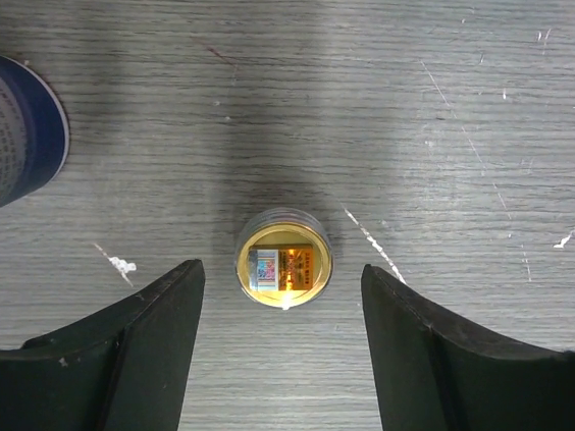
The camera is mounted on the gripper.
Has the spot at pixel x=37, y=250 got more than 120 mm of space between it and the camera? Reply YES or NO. YES
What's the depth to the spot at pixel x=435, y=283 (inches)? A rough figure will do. 7 in
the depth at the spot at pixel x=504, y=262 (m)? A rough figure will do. 0.17 m
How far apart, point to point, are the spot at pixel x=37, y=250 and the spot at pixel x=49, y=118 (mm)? 60 mm
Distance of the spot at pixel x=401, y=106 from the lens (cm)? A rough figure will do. 15 cm
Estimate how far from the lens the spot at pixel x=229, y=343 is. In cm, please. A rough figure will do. 18 cm
